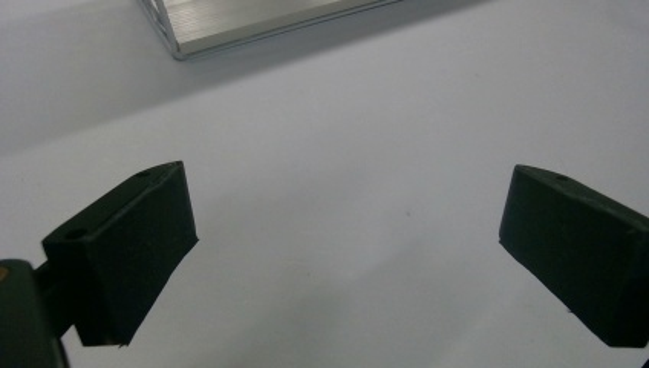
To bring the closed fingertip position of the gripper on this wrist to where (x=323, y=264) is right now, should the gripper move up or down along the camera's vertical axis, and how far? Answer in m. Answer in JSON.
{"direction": "down", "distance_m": 0.035}

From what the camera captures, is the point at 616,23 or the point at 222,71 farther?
the point at 616,23

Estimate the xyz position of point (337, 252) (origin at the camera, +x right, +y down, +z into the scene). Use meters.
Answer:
(0.006, 0.032, 0.158)

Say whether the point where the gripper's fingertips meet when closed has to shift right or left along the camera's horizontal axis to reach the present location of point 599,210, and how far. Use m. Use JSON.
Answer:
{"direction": "right", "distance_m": 0.046}

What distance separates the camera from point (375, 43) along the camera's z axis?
0.922ft

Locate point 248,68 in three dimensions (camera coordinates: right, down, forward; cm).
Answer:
(-5.8, -8.8, 25.3)

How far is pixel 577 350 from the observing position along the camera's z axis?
0.439 feet

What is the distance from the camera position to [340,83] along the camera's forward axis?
24.4 cm

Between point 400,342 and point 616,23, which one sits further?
point 616,23

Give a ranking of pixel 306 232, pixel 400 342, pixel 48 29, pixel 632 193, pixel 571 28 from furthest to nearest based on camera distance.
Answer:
pixel 571 28, pixel 48 29, pixel 632 193, pixel 306 232, pixel 400 342

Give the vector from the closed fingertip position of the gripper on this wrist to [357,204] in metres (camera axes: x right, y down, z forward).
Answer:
(0.007, 0.009, 0.064)

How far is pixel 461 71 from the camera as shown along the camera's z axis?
0.850ft

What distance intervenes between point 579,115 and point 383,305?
0.658 ft

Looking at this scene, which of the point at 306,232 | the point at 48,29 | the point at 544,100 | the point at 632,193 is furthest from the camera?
the point at 48,29

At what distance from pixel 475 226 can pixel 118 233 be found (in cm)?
15.8

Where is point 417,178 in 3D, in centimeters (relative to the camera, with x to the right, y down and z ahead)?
(5.2, -0.3, 18.8)

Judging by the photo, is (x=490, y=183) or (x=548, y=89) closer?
(x=490, y=183)

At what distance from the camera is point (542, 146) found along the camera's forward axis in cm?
20.8

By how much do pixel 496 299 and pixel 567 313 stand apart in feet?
0.098

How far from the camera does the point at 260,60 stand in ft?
0.855

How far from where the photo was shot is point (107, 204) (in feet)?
0.234

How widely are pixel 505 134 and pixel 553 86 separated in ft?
0.255

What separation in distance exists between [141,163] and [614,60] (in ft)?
1.210

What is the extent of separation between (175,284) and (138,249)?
8.3cm

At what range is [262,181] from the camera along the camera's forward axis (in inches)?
7.25

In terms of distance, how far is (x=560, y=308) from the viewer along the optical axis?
14.4cm

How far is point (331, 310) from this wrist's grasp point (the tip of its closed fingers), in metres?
0.060
